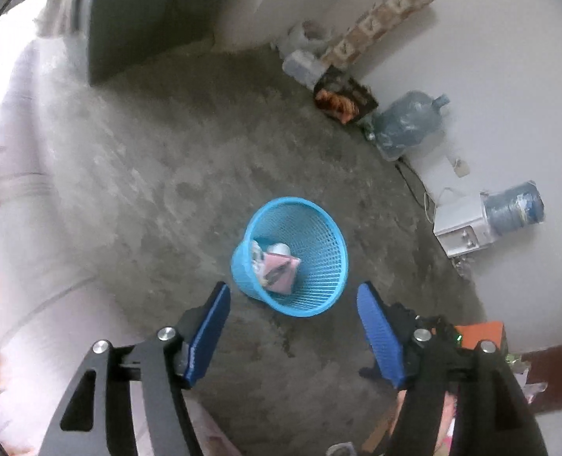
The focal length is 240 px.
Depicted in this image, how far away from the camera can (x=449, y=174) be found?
1.225 meters

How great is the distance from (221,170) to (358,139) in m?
0.766

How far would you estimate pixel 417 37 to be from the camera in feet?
2.664

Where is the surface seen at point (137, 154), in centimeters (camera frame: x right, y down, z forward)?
(-41.4, -21.0, 58.2)

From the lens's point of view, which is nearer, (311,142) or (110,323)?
(110,323)

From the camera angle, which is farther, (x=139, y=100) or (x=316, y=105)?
(x=316, y=105)

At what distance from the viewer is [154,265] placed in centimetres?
54.6

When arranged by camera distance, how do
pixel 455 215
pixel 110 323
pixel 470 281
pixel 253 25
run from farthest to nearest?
pixel 470 281
pixel 455 215
pixel 253 25
pixel 110 323

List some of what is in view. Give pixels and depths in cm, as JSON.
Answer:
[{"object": "concrete floor", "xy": [142, 184], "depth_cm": 57.5}, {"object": "pink bubble wrap", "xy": [281, 274], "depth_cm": 62.7}, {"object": "blue basket", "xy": [326, 239], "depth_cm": 58.8}]

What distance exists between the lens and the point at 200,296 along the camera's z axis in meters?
0.585

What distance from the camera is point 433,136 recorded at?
114.7 cm

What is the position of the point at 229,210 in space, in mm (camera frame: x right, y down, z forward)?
(-150, -49, 690)

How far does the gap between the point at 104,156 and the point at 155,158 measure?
16.0 centimetres

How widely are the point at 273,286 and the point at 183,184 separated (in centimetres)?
37.6

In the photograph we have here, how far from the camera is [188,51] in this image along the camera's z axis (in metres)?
0.752

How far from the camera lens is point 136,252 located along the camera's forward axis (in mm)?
528

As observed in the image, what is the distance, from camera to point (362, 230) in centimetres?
95.2

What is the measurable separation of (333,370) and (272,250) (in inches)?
18.40
